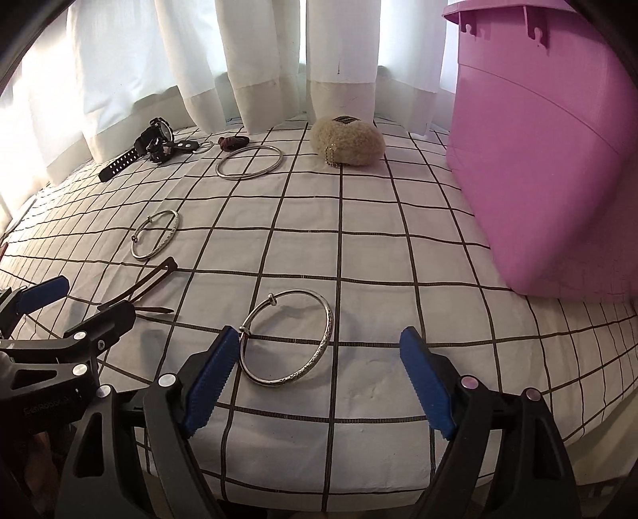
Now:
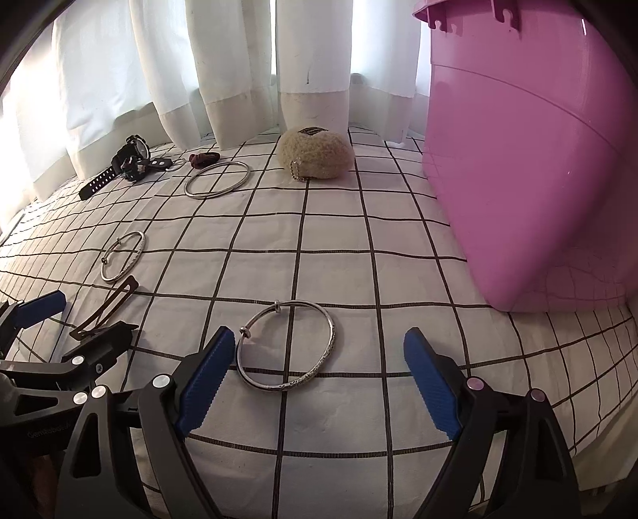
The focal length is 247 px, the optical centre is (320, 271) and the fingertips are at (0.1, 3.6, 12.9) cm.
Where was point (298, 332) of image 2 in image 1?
[345, 305]
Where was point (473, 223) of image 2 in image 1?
[496, 214]
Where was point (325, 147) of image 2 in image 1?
[360, 135]
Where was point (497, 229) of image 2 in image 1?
[519, 220]
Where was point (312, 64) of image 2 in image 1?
[342, 56]
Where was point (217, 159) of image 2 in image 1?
[247, 143]
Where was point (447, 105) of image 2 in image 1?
[472, 105]
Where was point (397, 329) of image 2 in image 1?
[434, 305]
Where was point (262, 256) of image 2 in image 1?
[304, 235]
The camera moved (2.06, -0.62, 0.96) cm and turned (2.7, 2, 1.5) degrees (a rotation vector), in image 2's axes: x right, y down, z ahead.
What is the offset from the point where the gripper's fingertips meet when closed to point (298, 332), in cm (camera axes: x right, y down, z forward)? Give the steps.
Same point in image 1: (345, 305)
Lens distortion: small
Corrected for the turn = (345, 305) rotated by (-2.7, -2, -1.5) degrees = (338, 316)
Parallax in x = 338 - 298 = 40 px
Pixels from centre = 338 - 320 = 18 px
Depth = (focal length * move right - pixels from centre * move ahead) / parallax = (247 * 2.06 - 18 * 0.96) / 40 = (508.82 - 17.28) / 40 = 491.54 / 40 = 12.3 cm
Right of the camera = (x - centre x) * depth / focal length = (298 - 320) * 12.3 / 247 = -1.1 cm
Down from the camera = (y - centre y) * depth / focal length = (332 - 271) * 12.3 / 247 = 3.0 cm
From the fingertips = (right, down, depth) - fingertips = (-1.1, 3.0, 12.3) - (0.1, 3.6, 12.9) = (-1.2, -0.6, -0.6) cm
Would the fingertips close on that exact spot? yes
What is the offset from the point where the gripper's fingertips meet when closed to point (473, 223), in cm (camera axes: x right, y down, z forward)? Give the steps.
Same point in image 1: (496, 214)
Lens distortion: too large to triangulate
Estimated depth ~ 13.7 cm
Right of the camera ~ 10.0 cm
Down from the camera ~ -3.1 cm
From the fingertips = (right, down, depth) - fingertips = (10.0, -3.1, 13.7) - (0.1, 3.6, 12.9) = (9.9, -6.7, 0.8) cm
Would the fingertips close on that exact spot? no
